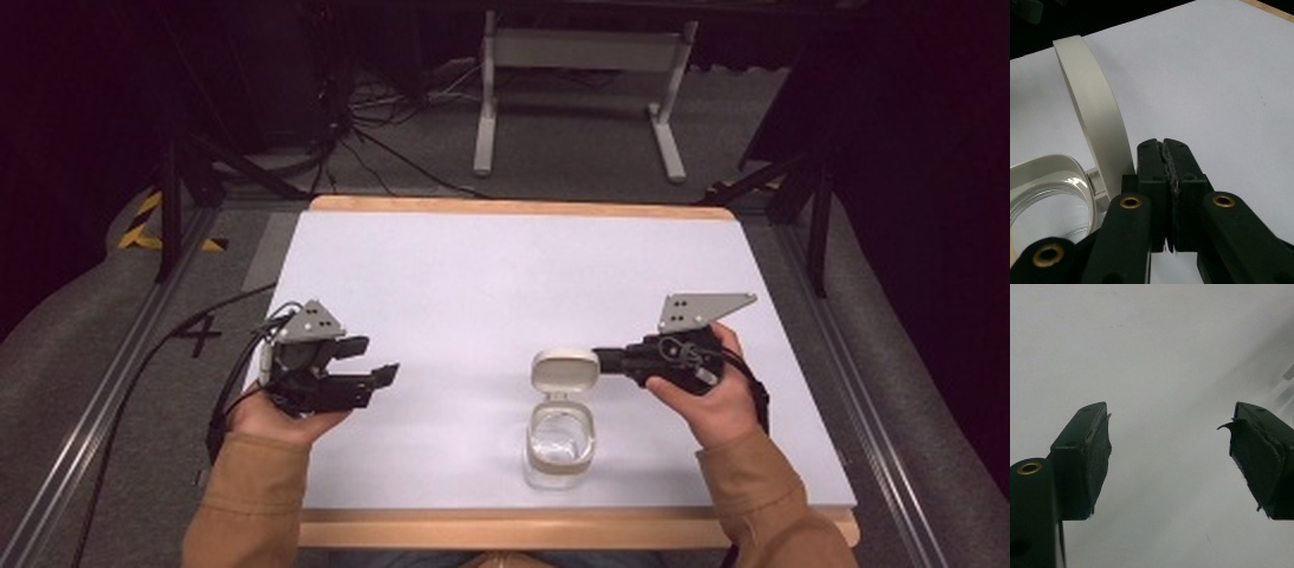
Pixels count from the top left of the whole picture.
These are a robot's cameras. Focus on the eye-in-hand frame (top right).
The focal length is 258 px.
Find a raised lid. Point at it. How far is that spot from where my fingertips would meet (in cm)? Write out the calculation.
Where the fingertips would meet: pixel (1158, 156), depth ≈ 11.2 cm
Raised lid: pixel (1092, 113), depth ≈ 9.0 cm
Forward = object depth − fingertip depth = 9.0 − 11.2 = -2.2 cm
Right of the fingertips ≈ -2.5 cm
Down from the fingertips ≈ -1.7 cm
Total distance = √(forward² + right² + down²) = √((-2.2)² + (-2.5)² + (-1.7)²) = 3.7 cm
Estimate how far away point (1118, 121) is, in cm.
9.3
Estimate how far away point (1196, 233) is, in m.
0.077
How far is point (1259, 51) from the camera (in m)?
0.393
